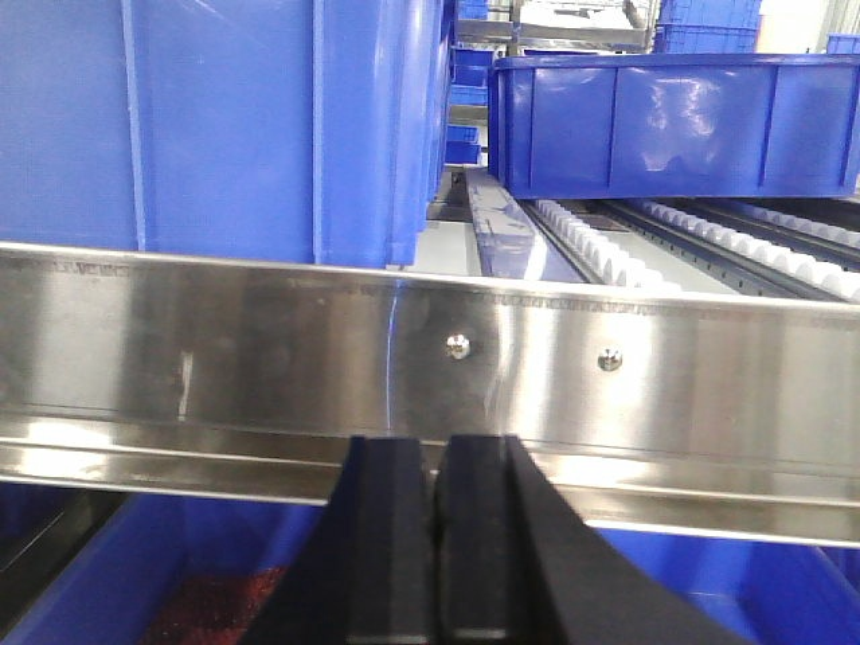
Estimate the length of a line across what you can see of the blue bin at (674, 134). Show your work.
Physical span ≈ 15.9 cm
Opposite edges: (674, 55), (674, 195)
Span in the image = 195 - 55 = 140 px
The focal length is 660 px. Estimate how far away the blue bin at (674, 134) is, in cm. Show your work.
Distance = focal length * physical span / span in the image = 660 * 15.9 / 140 = 75.0 cm
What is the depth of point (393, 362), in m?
0.249
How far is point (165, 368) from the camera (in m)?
0.254
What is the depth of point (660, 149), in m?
0.794
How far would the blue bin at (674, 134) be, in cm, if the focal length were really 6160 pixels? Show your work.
Distance = focal length * physical span / span in the image = 6160 * 15.9 / 140 = 699.6 cm
